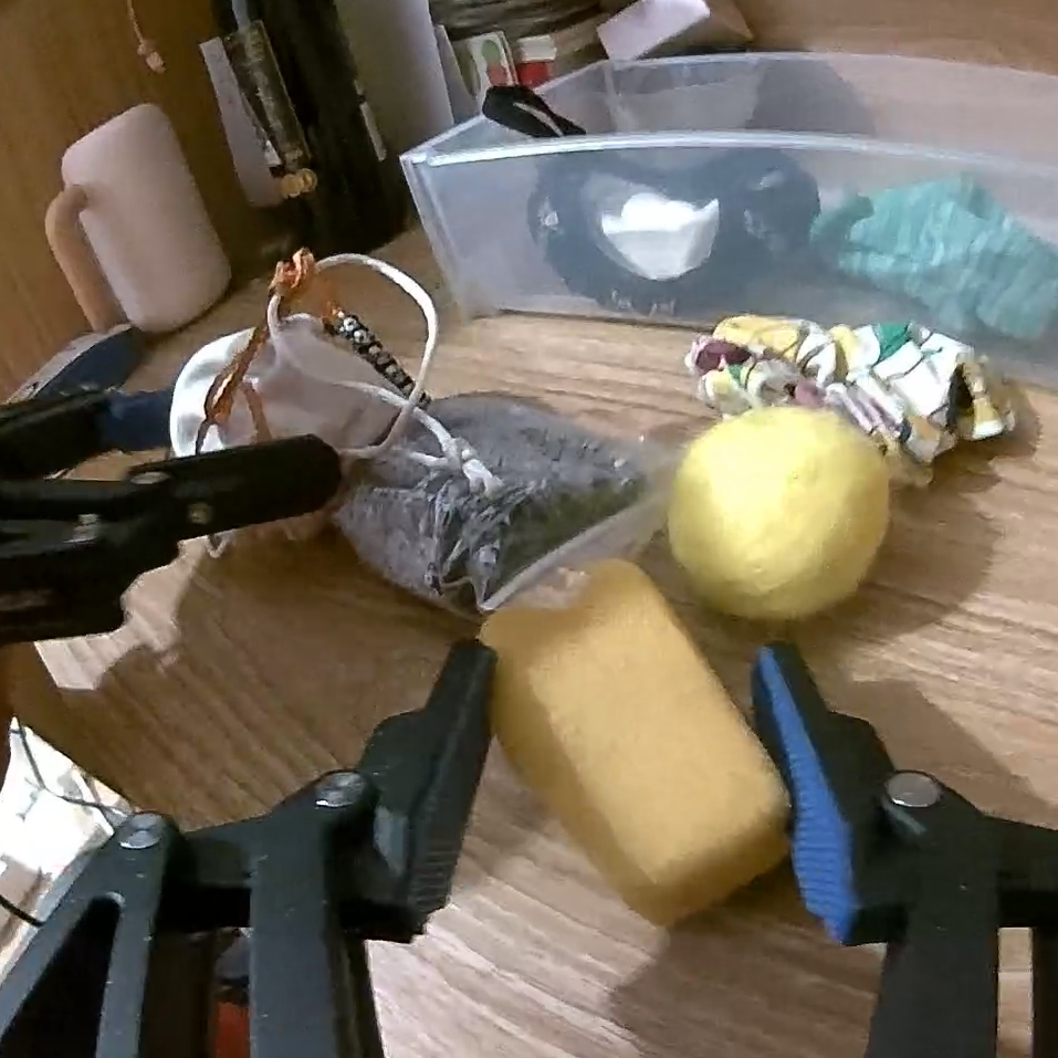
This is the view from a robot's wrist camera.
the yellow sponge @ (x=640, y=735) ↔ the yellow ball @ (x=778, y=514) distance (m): 0.050
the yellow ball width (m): 0.046
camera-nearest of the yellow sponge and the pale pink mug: yellow sponge
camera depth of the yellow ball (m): 0.126
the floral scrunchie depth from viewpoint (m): 0.161
